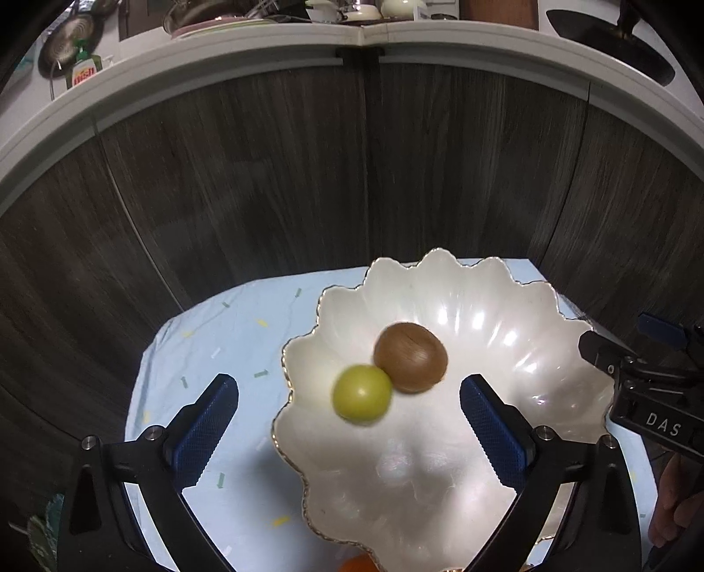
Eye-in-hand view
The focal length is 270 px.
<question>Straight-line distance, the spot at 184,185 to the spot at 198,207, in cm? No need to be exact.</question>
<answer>4 centimeters</answer>
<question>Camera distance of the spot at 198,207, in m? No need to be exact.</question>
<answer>0.32 meters</answer>
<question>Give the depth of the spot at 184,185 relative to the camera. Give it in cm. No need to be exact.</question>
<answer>29 centimeters</answer>
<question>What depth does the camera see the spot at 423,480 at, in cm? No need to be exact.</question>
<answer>17 centimeters</answer>
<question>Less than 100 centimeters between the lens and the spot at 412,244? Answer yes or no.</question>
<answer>yes</answer>
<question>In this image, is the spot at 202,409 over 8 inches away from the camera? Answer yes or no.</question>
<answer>no</answer>
